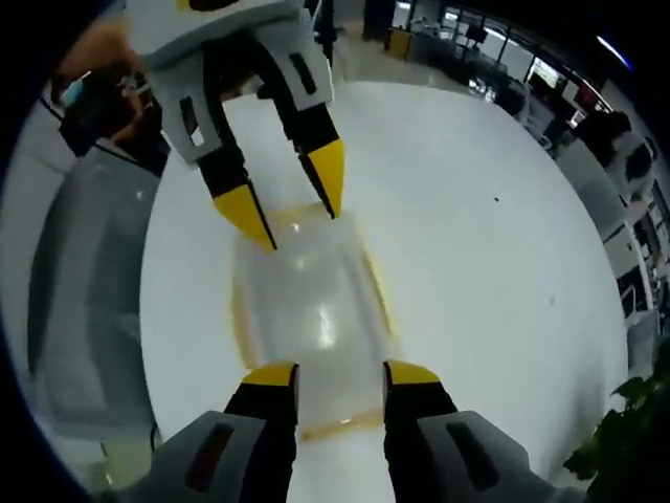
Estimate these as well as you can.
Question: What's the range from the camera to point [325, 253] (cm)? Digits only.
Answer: 25.2

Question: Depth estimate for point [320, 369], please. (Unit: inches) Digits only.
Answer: 7.8

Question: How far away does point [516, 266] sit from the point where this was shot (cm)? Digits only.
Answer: 26.1

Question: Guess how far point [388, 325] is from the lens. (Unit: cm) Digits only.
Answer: 22.0

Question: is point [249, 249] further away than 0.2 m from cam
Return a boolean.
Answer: true

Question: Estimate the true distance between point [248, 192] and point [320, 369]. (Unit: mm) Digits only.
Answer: 174

